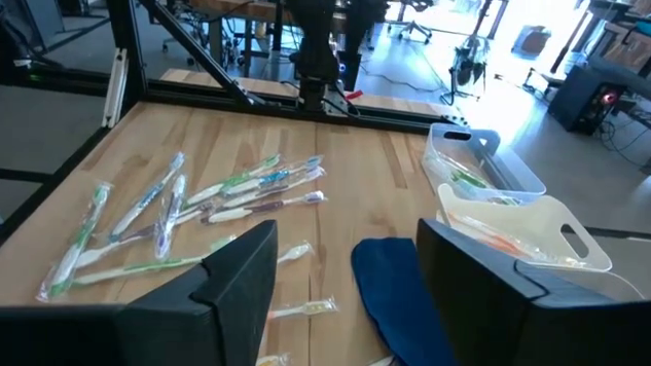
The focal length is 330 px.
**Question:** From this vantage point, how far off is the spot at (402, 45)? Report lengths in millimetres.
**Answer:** 4351 millimetres

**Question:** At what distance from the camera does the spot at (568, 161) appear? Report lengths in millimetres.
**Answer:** 2574 millimetres

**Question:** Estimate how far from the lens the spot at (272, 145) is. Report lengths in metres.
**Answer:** 0.635 metres

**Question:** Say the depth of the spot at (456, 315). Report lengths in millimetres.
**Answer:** 83 millimetres

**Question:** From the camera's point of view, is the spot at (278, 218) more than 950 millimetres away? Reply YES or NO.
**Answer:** NO

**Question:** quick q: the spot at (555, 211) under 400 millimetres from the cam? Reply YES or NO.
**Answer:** NO

